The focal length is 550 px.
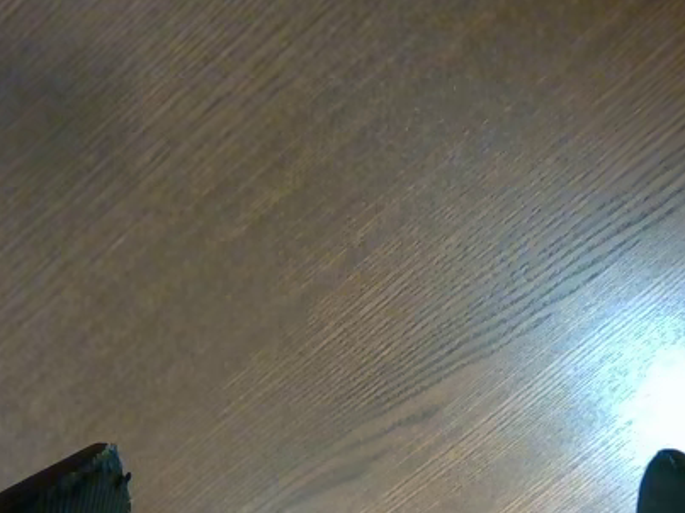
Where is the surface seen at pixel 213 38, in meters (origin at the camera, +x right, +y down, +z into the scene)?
(-0.059, -0.100, 0.261)

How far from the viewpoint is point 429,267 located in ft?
0.90

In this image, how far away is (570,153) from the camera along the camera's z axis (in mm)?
265

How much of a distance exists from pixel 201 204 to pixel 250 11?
0.09 metres

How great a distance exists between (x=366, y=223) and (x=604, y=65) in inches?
5.43

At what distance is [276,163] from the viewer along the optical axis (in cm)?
26.8

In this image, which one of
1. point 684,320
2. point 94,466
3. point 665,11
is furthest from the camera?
point 684,320

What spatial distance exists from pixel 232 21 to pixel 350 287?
136 mm

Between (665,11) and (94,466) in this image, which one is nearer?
(94,466)

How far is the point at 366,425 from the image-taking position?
0.939 ft

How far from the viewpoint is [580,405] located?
282 mm

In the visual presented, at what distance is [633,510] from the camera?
0.953 feet

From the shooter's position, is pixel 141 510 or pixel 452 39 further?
pixel 141 510

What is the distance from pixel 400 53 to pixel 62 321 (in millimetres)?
210

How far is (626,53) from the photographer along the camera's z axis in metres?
0.26

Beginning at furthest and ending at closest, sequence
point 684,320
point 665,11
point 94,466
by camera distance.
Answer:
point 684,320, point 665,11, point 94,466

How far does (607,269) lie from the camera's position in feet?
0.89

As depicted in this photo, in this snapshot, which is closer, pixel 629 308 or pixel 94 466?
pixel 94 466

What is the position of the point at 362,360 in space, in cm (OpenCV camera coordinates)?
(1.1, 5.4, 28.1)

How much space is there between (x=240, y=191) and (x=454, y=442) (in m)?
0.17

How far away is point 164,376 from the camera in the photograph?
0.28 meters

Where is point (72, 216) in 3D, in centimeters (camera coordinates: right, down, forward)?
(-12.8, -1.9, 27.4)

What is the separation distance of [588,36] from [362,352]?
0.621ft
